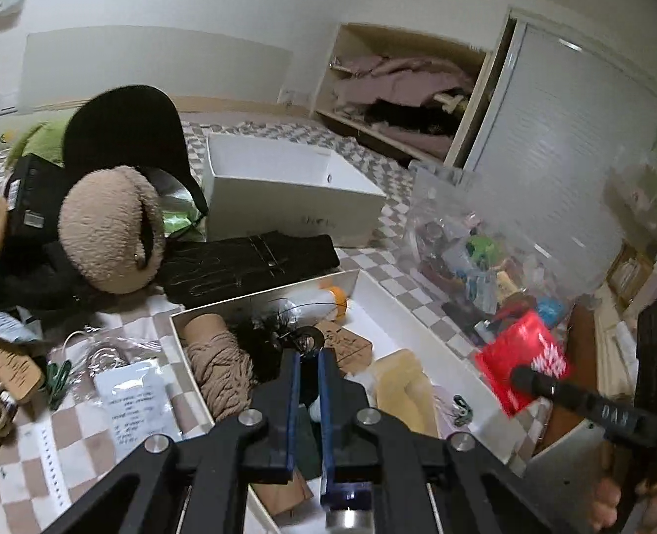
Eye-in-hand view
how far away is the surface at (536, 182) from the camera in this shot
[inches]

33.1 inches.

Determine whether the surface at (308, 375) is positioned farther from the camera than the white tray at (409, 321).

Nope.

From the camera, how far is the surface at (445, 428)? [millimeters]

265 millimeters.

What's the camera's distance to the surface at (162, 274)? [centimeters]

34.4 centimeters.

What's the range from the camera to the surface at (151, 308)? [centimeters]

32.2 centimeters.

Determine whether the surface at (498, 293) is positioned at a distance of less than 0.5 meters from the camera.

Yep.

